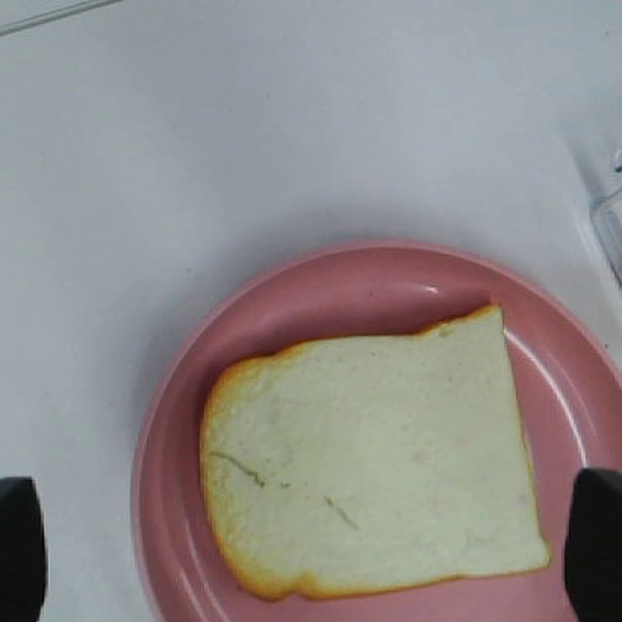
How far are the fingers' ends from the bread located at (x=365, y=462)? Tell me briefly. The bread located at (x=365, y=462) is located 179 mm from the end effector's fingertips.
